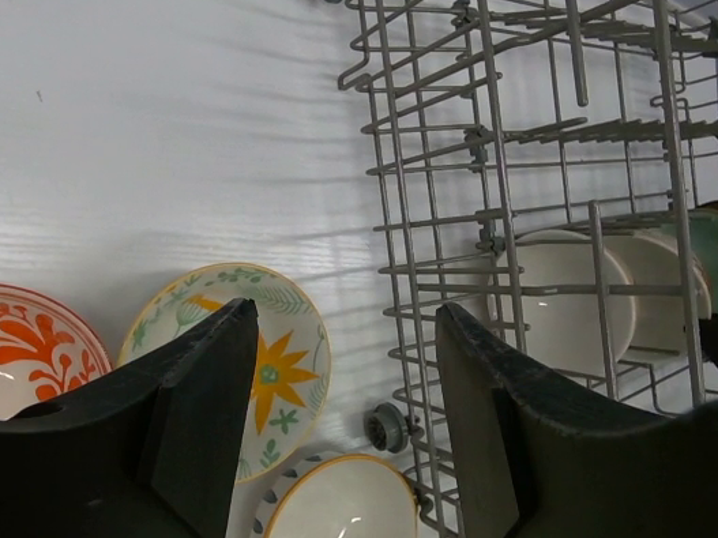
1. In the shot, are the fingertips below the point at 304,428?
No.
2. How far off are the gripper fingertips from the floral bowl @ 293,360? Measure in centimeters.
It measures 19.6 cm.
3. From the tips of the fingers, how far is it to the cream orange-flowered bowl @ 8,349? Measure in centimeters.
My estimate: 21.3 cm.
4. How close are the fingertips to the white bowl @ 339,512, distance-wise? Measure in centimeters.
25.7 cm in a straight line.
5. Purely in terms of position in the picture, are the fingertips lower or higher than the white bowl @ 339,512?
In the picture, the fingertips appear higher than the white bowl @ 339,512.
